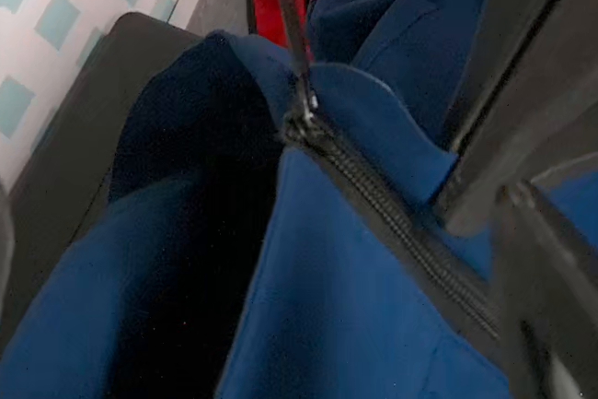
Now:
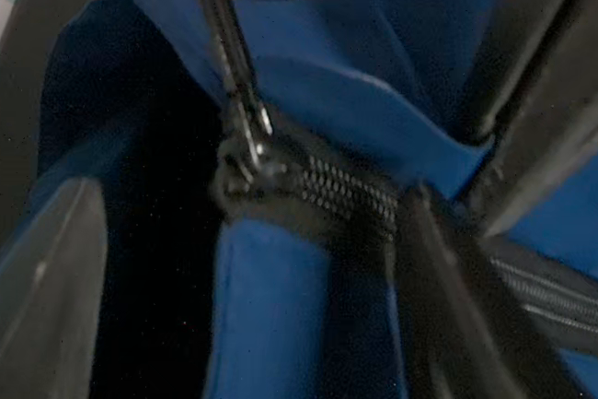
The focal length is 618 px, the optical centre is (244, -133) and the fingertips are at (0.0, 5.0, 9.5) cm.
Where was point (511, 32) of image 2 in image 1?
[476, 83]
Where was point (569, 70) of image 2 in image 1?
[506, 111]
